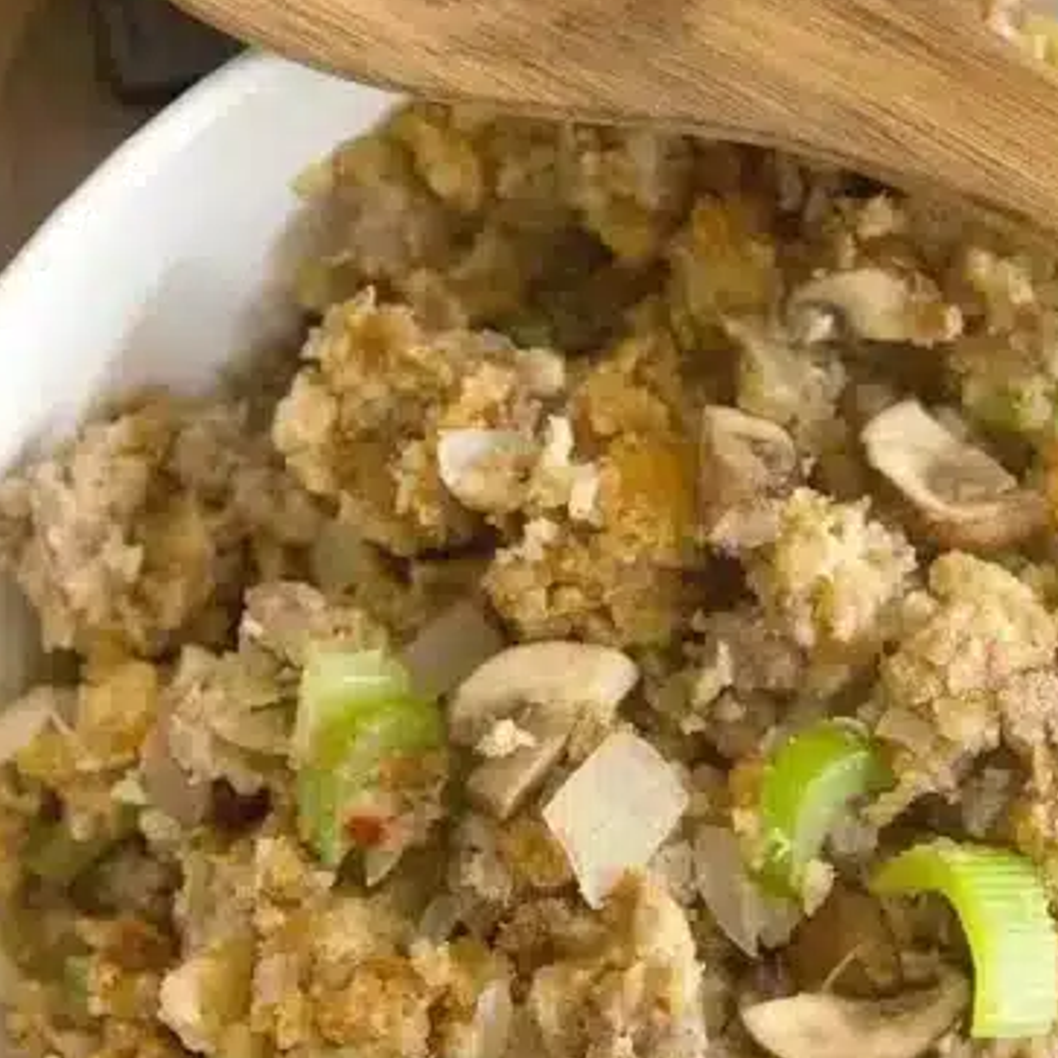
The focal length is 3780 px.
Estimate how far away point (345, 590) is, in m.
0.434
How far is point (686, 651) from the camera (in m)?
0.423
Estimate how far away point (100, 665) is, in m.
0.438
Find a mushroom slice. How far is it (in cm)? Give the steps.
Pixel: (855, 1027)
Endpoints: (753, 1039), (963, 1012)
Apparent size = √((963 - 753)² + (1039 - 1012)²) = 212 px
True size ≈ 2.2 cm
Depth = focal length · true size / apparent size = 3780 · 2.2 / 212 = 39.2 cm
